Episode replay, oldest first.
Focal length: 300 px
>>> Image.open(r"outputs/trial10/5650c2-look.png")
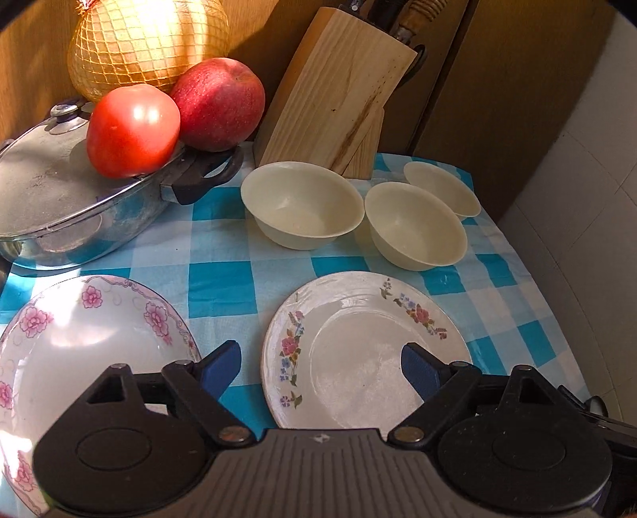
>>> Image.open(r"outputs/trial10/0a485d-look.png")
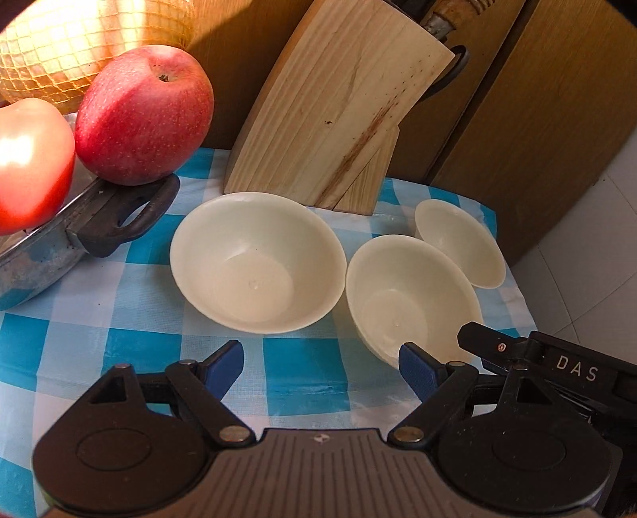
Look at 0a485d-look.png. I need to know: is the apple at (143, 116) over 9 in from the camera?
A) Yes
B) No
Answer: B
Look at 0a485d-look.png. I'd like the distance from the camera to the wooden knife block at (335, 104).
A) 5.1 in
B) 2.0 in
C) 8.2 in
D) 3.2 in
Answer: C
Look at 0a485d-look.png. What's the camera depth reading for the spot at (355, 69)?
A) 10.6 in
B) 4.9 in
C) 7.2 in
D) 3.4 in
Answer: C
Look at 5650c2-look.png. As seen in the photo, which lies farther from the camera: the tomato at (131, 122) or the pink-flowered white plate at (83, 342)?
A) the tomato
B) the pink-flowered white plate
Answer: B
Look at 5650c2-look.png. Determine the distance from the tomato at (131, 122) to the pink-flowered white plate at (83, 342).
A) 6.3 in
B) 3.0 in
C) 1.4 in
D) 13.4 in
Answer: A
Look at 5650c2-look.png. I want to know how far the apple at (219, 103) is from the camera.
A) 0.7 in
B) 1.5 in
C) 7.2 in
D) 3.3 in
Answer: C
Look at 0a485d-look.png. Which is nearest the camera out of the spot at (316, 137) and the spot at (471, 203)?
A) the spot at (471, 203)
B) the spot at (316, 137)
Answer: B
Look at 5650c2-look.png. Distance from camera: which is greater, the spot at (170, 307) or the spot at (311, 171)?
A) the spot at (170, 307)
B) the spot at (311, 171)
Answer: B
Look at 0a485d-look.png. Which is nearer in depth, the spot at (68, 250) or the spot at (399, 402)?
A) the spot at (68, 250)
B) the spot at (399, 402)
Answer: A
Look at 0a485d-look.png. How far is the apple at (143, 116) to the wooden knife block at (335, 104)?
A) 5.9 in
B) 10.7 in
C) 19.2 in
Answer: A
